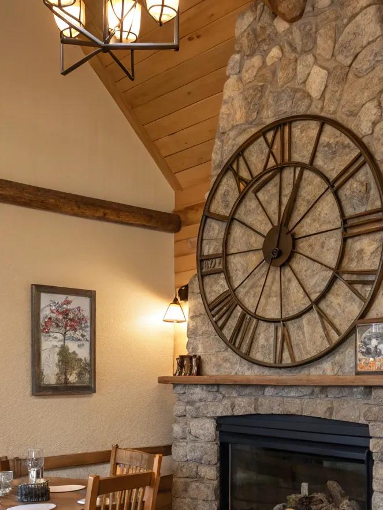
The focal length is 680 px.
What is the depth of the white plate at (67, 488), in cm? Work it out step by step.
Opposite edges: (49, 489), (84, 487)
Real size: about 21.2 cm
Size in pixels = sqrt((84 - 49)^2 + (489 - 487)^2) = 35 px
Depth = focal length * real size / size in pixels = 680 * 21.2 / 35 = 411.9 cm
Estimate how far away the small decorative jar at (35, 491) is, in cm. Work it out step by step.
Opposite edges: (16, 491), (50, 491)
Real size: about 18.4 cm
Size in pixels = 50 - 16 = 34 px
Depth = focal length * real size / size in pixels = 680 * 18.4 / 34 = 368.0 cm
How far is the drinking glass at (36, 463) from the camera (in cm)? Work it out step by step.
Opposite edges: (34, 449), (36, 482)
Real size: about 19.4 cm
Size in pixels = sqrt((36 - 34)^2 + (482 - 449)^2) = 33 px
Depth = focal length * real size / size in pixels = 680 * 19.4 / 33 = 399.8 cm
